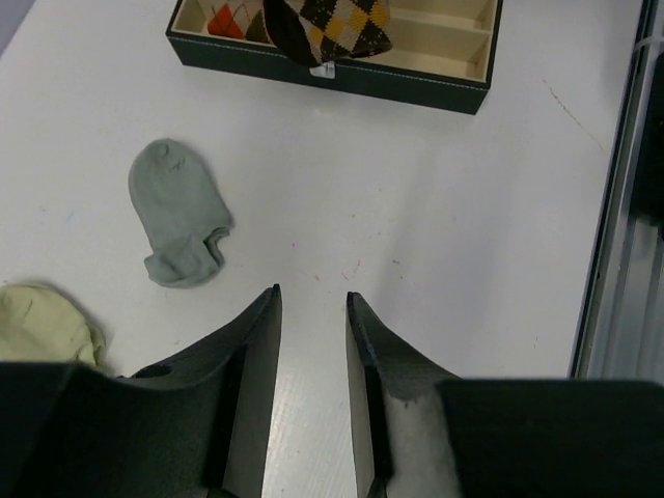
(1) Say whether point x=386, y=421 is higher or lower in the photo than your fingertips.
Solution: In the photo, point x=386, y=421 appears lower than the fingertips.
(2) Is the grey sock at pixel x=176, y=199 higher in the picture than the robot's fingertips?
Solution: Yes.
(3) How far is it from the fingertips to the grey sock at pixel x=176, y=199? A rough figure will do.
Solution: The grey sock at pixel x=176, y=199 is located 12 inches from the end effector's fingertips.
